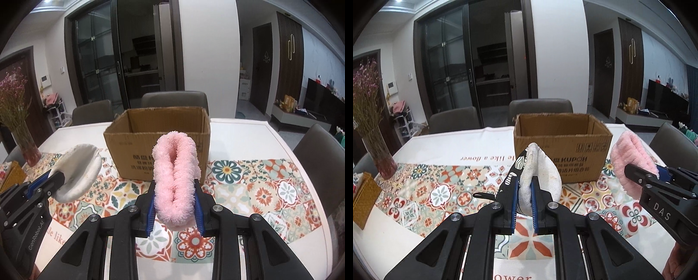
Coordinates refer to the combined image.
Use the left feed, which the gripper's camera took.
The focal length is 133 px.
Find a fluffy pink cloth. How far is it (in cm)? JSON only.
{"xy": [176, 164], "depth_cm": 11.3}
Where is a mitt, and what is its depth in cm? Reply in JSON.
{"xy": [79, 170], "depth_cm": 14.5}
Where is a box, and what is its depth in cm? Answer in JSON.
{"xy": [138, 149], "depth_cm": 27.4}
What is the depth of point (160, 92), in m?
0.688
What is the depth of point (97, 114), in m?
0.715
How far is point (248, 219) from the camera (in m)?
0.069
